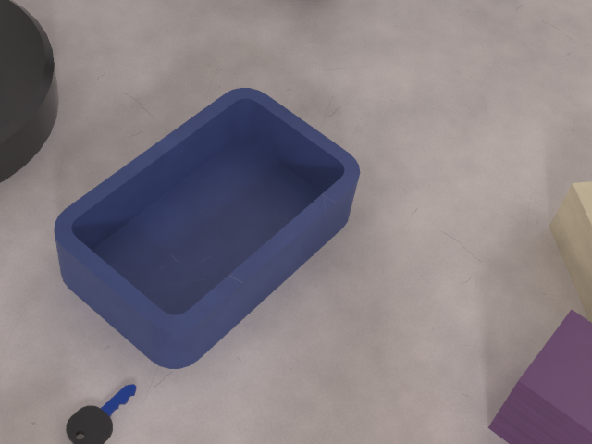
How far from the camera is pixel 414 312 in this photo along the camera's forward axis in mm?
465

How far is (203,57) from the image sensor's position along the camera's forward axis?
556mm

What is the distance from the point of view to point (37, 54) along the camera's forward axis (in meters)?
0.49

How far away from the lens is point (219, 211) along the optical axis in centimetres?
48.6

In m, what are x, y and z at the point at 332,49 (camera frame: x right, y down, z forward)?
(0.022, -0.105, 0.572)

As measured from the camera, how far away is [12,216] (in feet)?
1.55

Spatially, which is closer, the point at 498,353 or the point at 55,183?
the point at 498,353

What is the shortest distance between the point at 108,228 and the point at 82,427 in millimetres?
102

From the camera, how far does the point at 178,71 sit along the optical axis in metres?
0.55

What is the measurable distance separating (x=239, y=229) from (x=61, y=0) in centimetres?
20.1

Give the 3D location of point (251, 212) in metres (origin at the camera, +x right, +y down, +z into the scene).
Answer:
(-0.023, -0.005, 0.487)

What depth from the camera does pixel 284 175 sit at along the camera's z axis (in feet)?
1.66

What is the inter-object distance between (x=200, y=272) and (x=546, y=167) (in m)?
0.21

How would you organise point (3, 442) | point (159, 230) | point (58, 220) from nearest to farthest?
point (3, 442) < point (58, 220) < point (159, 230)

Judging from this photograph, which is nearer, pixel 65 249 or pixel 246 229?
pixel 65 249

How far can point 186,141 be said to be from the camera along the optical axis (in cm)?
47.3

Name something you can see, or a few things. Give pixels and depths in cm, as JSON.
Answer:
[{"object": "tray", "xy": [205, 225], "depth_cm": 47.9}]

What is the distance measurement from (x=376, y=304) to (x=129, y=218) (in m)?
0.13
